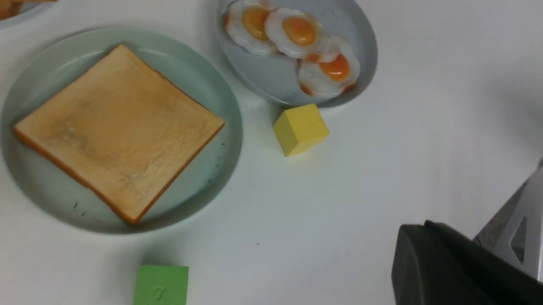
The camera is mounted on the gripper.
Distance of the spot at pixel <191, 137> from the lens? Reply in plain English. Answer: The distance from the camera to the spot at pixel <191, 137> is 12.9 in.
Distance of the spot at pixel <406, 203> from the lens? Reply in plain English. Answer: The distance from the camera to the spot at pixel <406, 203> is 15.6 in.
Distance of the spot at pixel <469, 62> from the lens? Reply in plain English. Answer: The distance from the camera to the spot at pixel <469, 62> is 20.0 in.
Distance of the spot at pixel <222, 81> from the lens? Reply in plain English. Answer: The distance from the camera to the spot at pixel <222, 81> is 14.1 in.
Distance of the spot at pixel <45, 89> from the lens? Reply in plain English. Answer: The distance from the camera to the spot at pixel <45, 89> is 12.5 in.
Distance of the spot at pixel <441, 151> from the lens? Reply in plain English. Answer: The distance from the camera to the spot at pixel <441, 151> is 17.2 in.
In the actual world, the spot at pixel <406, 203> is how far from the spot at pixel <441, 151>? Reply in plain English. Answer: A string stretched from the spot at pixel <406, 203> to the spot at pixel <441, 151> would measure 3.4 in.
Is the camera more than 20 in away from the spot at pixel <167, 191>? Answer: no
